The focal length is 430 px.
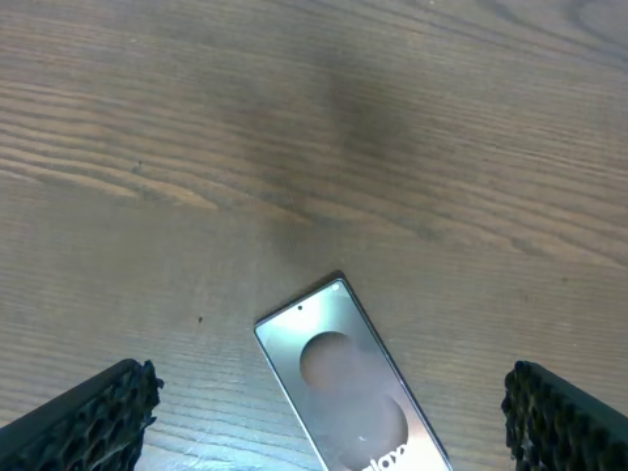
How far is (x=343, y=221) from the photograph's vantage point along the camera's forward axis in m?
0.341

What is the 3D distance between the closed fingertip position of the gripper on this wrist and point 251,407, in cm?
23.6

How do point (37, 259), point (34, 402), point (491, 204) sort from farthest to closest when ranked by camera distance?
point (491, 204) → point (37, 259) → point (34, 402)

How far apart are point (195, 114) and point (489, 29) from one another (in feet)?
0.918

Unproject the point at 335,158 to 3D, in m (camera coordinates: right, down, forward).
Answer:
(0.018, -0.063, 0.352)

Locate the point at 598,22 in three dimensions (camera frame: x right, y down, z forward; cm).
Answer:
(27.7, -20.7, 39.8)

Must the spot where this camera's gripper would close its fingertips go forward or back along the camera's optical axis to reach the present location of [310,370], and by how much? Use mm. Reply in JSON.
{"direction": "forward", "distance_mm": 220}

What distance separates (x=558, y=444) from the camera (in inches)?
3.08

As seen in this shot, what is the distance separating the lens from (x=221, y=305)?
0.322m

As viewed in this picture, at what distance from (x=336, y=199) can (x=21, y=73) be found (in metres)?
0.276

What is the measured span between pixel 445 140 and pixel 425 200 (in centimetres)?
5.8

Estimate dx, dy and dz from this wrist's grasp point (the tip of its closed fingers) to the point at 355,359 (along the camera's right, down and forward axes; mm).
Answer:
(28, 59, 223)

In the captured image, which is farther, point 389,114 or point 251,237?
point 389,114

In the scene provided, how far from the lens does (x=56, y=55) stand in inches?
14.06

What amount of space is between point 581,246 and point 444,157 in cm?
13.8

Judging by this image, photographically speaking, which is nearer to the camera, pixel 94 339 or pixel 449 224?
pixel 94 339

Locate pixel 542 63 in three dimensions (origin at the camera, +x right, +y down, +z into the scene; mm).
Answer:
(212, -160, 384)

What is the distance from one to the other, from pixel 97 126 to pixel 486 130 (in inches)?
12.78

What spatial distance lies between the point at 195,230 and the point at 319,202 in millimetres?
99

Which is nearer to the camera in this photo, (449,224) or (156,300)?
(156,300)

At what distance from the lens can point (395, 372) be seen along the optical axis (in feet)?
1.032

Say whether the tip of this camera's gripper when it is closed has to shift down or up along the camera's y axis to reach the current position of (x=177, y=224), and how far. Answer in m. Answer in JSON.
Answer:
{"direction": "up", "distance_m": 0.042}

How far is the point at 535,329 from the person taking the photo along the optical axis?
13.02 inches

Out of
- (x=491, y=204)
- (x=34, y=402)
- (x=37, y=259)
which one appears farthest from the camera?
(x=491, y=204)

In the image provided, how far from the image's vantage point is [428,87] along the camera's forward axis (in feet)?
1.217

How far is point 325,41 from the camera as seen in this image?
1.228 ft

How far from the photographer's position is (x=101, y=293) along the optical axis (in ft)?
1.045
